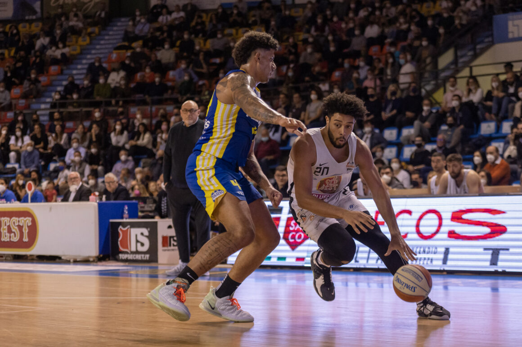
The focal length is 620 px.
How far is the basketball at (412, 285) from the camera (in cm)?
417.2
